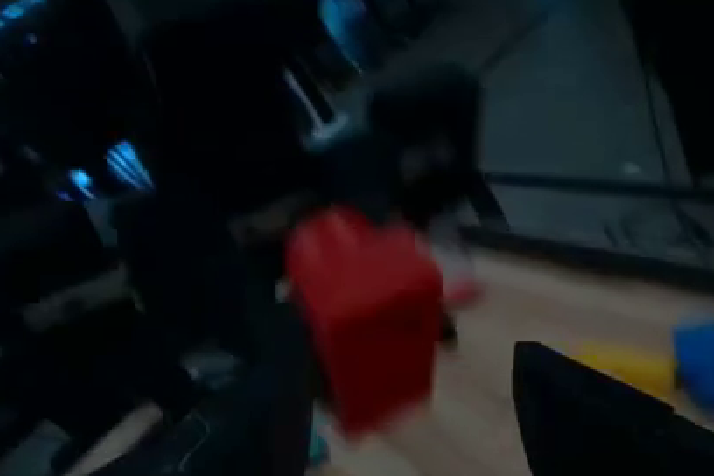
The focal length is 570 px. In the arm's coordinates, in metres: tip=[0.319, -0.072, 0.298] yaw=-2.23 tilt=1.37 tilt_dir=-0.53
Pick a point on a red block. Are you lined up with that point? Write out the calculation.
Red block: at (364, 275)
Going straight down, the gripper lands: below the picture
Gap right in the picture ≈ -0.004 m
Gap up in the picture ≈ 0.017 m
Picture right, in the arm's axes = (cos(yaw), sin(yaw)) = (cos(-2.23), sin(-2.23)) = (-0.612, -0.790)
Picture up, in the arm's axes = (-sin(yaw), cos(yaw)) = (0.790, -0.612)
Move = gap right · picture right + gap up · picture up = -0.004 · (-0.612, -0.790) + 0.017 · (0.790, -0.612) = (0.016, -0.007) m
Goal = tip + move = (0.319, -0.072) + (0.016, -0.007) = (0.335, -0.079) m
Distance to move = √(0.016² + (-0.007)²) = 0.017 m
Lined up (within 0.02 m)? 0.017 < 0.02, so yes
